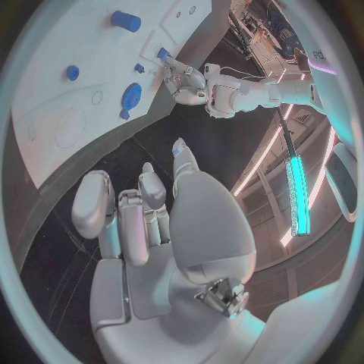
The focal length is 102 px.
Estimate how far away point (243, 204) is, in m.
2.604
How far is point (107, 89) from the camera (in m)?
0.135
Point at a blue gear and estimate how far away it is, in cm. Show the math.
Position in the image: (130, 96)
Opposite edges: (125, 109), (138, 84)
Apparent size = sqrt((138 - 125)^2 + (109 - 84)^2) = 28 px
Physical size ≈ 5.9 cm
Distance from the camera = focal length * physical size / apparent size = 102 * 5.9 / 28 = 21.5 cm
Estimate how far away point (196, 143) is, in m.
0.978
